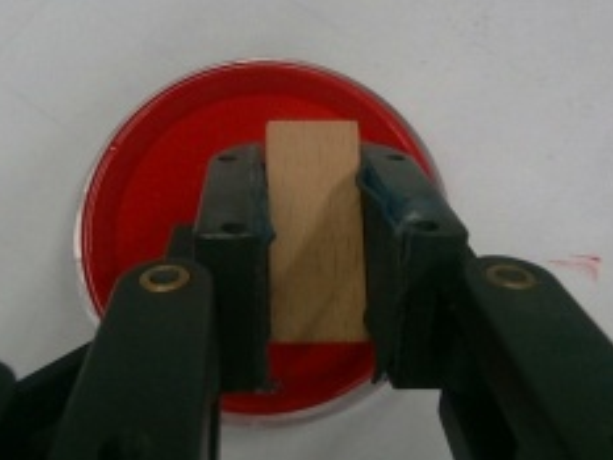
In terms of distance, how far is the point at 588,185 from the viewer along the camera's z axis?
0.456 feet

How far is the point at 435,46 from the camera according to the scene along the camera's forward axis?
14.6cm

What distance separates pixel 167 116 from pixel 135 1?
0.043 m

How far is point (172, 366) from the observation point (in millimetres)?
60

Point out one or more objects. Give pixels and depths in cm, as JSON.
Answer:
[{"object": "small wooden stamp block", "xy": [314, 230], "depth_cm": 10.0}]

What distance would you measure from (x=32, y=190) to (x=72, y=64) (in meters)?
0.034

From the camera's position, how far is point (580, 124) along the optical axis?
0.142m

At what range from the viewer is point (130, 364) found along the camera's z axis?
6.0 cm

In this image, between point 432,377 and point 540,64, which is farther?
point 540,64

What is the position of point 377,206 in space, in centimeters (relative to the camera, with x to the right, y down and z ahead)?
(1.1, -0.4, 9.1)

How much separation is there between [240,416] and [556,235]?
83 millimetres

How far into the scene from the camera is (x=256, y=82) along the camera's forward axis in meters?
0.127

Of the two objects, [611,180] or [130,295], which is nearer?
[130,295]

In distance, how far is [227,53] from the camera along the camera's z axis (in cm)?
14.4

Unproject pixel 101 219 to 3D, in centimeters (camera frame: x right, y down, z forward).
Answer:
(-4.3, -0.2, 11.9)

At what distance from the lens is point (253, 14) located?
146 millimetres

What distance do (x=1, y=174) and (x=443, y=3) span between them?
0.119 metres

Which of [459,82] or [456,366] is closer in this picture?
[456,366]
